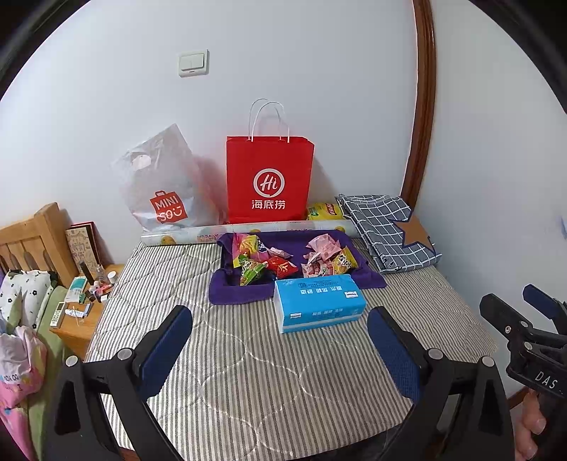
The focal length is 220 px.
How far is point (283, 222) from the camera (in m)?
0.601
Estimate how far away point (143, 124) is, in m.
0.498
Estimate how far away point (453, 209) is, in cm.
56.1
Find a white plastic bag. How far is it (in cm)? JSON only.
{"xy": [164, 188], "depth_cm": 48.6}
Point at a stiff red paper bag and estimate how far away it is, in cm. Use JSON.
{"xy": [268, 170], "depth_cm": 55.6}
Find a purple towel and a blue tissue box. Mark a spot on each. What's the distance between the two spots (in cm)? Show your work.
Purple towel: pixel (225, 290), depth: about 40.2 cm
Blue tissue box: pixel (314, 301), depth: about 35.8 cm
Difference in the image plane: about 16.2 cm
Depth difference = 40.2 - 35.8 = 4.4 cm
Total distance = sqrt(difference in the image plane^2 + depth difference^2) = sqrt(16.2^2 + 4.4^2) = 16.8 cm
